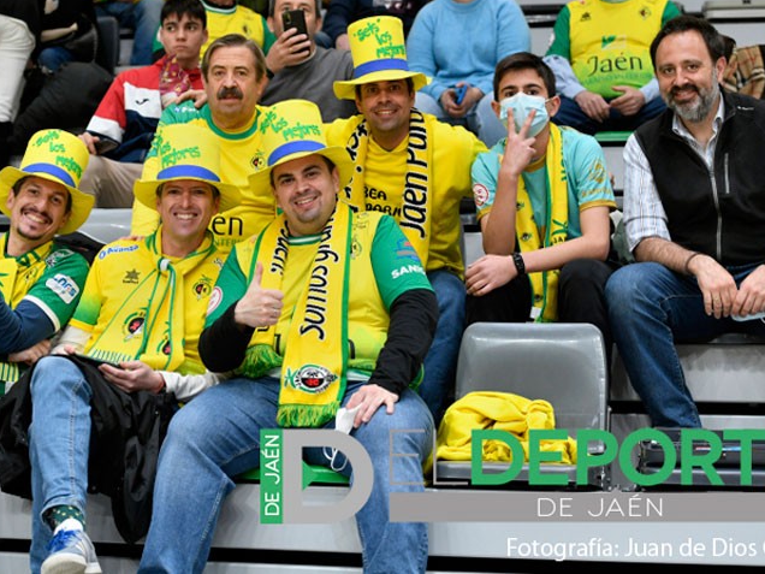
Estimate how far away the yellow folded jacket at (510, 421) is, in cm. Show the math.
Edge pixels: (437, 439), (576, 443)
Real size ≈ 33.6 cm
Size in the image = √((576 − 437)² + (443 − 439)²) = 139 px
Focal length ≈ 1210 px
Depth = focal length × real size / size in the image = 1210 × 33.6 / 139 = 292.5 cm
